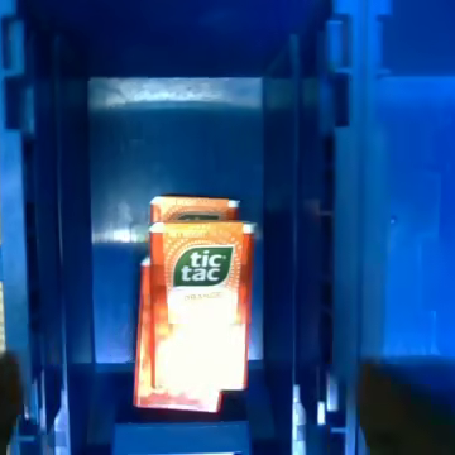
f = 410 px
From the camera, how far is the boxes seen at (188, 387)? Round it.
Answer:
6 inches
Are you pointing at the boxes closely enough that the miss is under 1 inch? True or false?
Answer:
false
